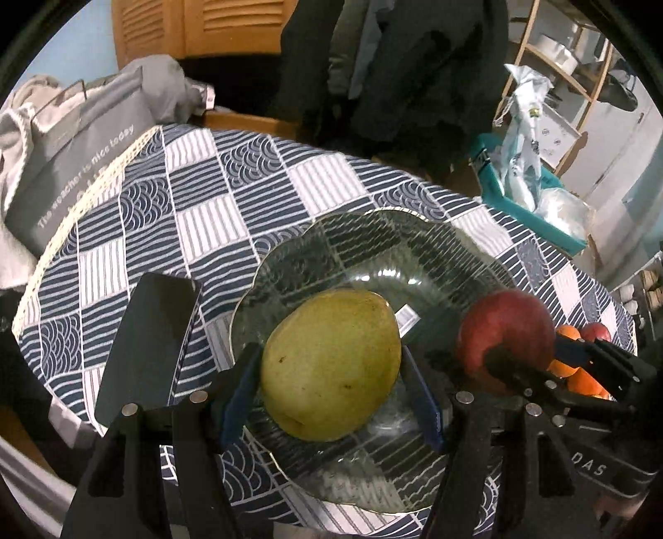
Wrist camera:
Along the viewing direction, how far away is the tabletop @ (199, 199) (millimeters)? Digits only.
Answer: 264
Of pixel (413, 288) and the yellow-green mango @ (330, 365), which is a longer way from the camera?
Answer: pixel (413, 288)
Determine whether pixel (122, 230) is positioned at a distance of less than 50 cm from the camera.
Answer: yes
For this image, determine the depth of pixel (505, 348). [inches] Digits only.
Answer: 5
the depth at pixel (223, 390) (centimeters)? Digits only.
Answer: 8
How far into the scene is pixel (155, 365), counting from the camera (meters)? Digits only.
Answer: 0.17
